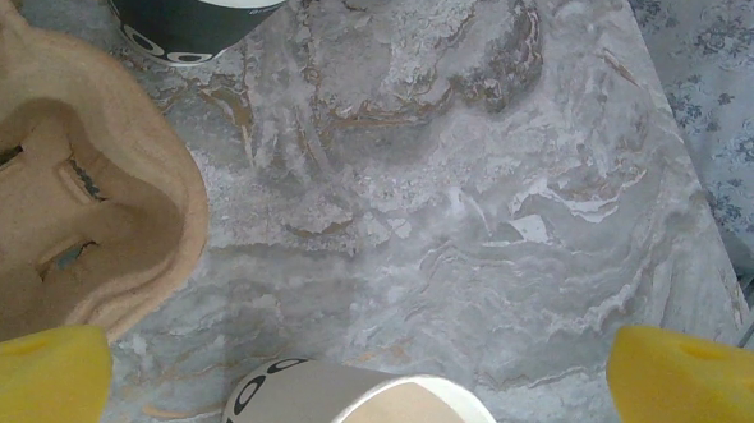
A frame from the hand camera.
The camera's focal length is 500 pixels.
- how far left or right do the fingers have to go to be in line with the carrier @ (51, 203)
I need it in cm.
- Left 12.0cm.
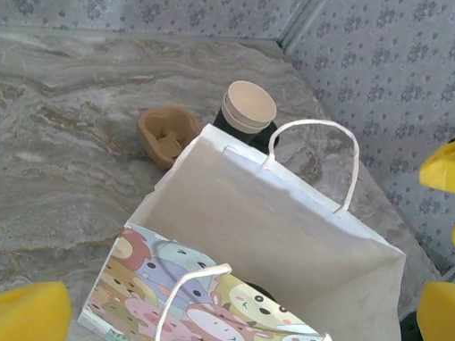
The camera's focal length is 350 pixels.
- how far left or right do the fingers have to go to be in line with the bag @ (297, 241)
I need it in cm.
- Right 5.4cm.
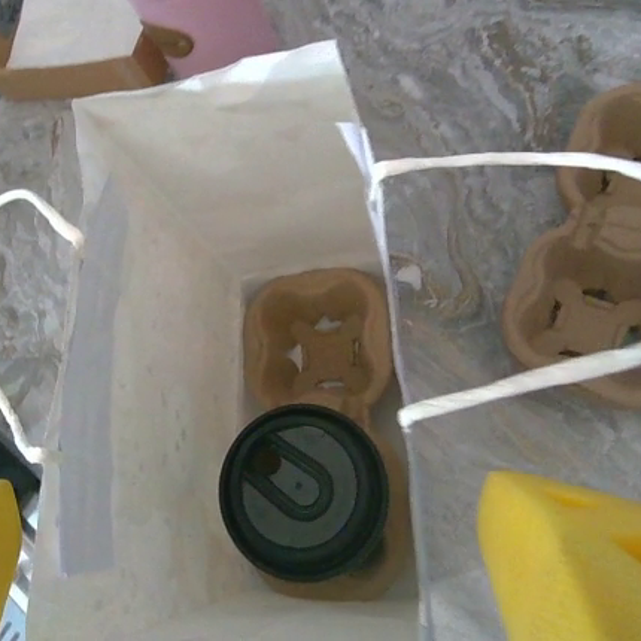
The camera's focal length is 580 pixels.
- how far left or right do the fingers have to go to be in line with the brown pulp carrier
I need it in cm.
- Right 5.9cm.
